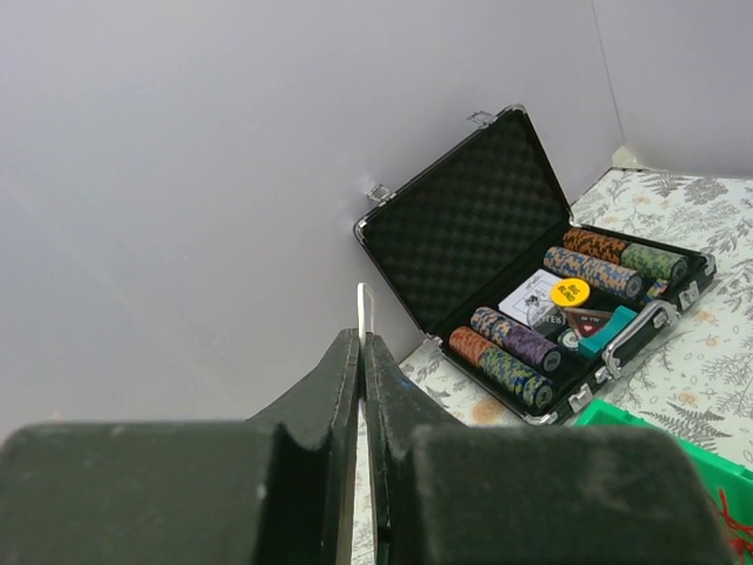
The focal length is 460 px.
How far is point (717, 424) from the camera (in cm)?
43.7
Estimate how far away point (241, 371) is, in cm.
61.2
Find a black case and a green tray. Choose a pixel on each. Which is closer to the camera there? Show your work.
Black case: at (453, 240), depth: about 65.9 cm
Green tray: at (720, 473), depth: about 34.3 cm
Depths: 34.3 < 65.9
Closer: green tray
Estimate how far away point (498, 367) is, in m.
0.566
